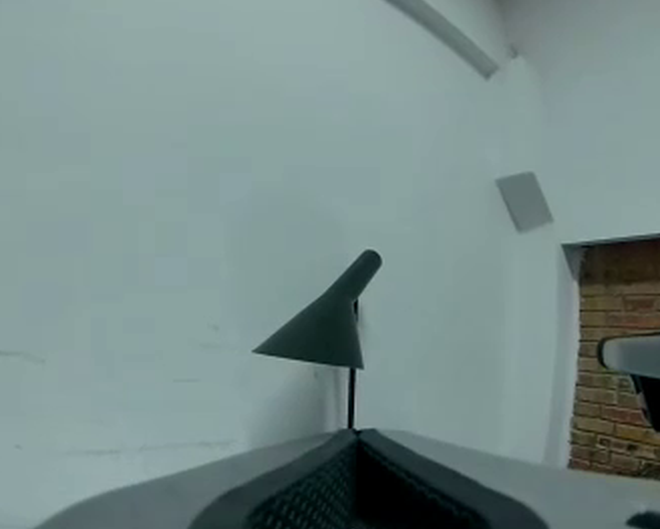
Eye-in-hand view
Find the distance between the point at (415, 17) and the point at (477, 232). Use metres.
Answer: 0.78 metres
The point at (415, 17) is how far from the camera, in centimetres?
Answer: That's 87 centimetres.
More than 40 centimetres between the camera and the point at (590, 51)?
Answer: Yes.
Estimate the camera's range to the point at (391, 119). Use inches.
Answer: I'd estimate 30 inches.
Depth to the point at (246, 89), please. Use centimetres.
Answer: Depth: 56 centimetres.
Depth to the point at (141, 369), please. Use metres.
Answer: Depth: 0.43 metres.
